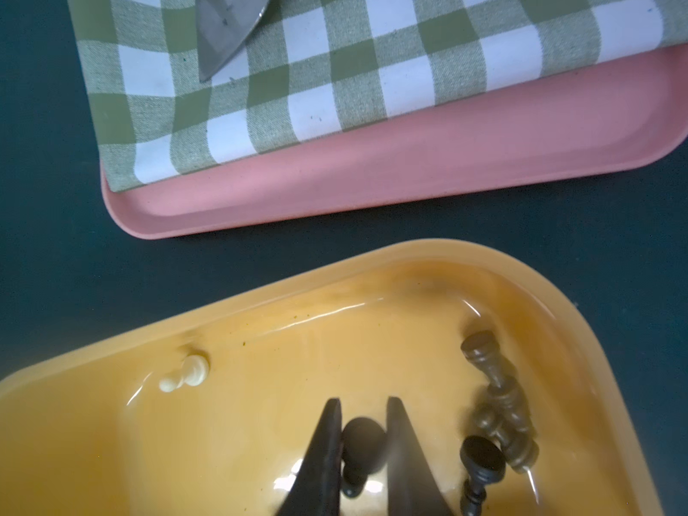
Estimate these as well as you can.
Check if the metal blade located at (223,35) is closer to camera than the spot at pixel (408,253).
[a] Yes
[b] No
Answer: b
